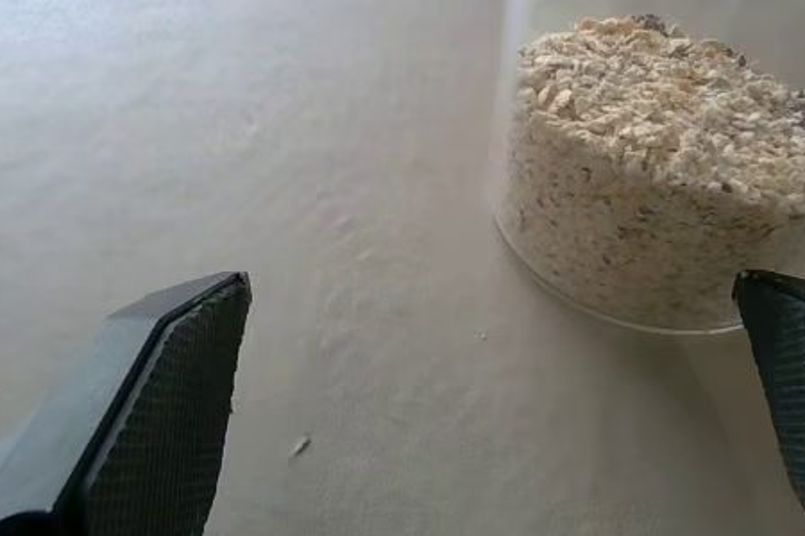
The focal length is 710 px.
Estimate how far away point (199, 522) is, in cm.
8.2
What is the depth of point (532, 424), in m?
0.11
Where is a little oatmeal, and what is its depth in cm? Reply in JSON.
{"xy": [664, 163], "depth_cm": 10.6}
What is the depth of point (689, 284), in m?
0.12
